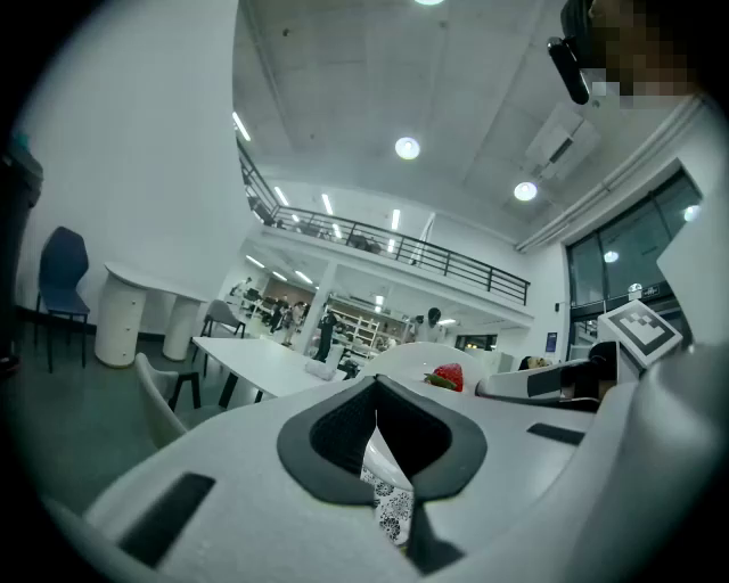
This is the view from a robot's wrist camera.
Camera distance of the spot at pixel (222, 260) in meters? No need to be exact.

2.0 metres.

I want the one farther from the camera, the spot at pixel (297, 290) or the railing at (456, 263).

The spot at pixel (297, 290).

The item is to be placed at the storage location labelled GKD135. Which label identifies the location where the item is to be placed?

GKD135

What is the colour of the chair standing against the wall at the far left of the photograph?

The chair at the far left is dark blue.

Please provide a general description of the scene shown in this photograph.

The photograph shows a bright indoor space with a high ceiling, seen through a wide-angle lens from just behind a dark gripper. White tables and several chairs stand in the room, and an upper level with a barrier along its edge overlooks the area. People and shelving are visible in the background.

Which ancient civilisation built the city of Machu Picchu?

Machu Picchu was built by the Inca civilisation.

